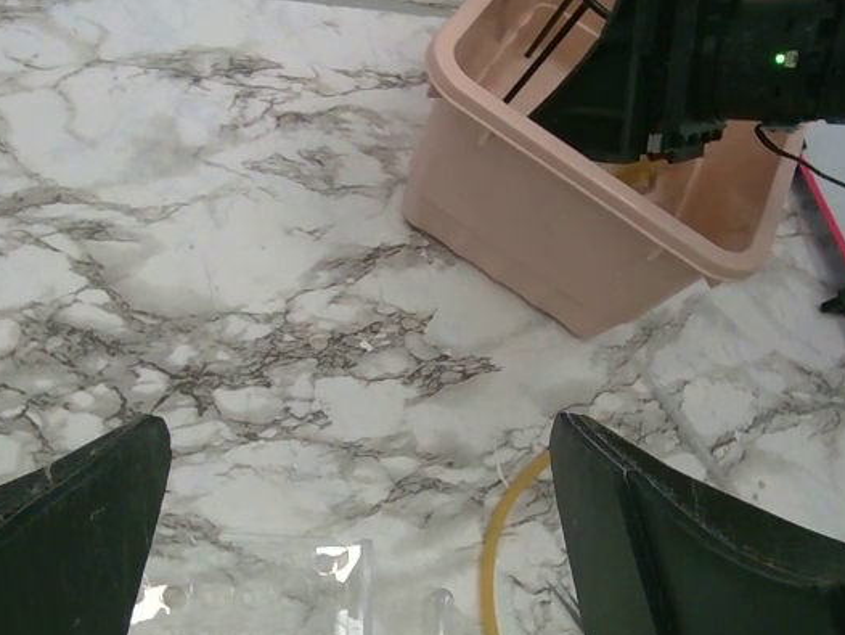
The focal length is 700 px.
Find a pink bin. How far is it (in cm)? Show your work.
Location: (596, 246)
Opposite edges: (440, 34), (692, 282)
Apparent span = √((692 − 440)² + (282 − 34)²) = 354 px
True span ≈ 19.1 cm
Depth = focal length × true span ÷ apparent span = 700 × 19.1 ÷ 354 = 37.8 cm
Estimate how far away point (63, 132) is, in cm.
44.3
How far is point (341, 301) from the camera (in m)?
0.45
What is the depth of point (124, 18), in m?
0.50
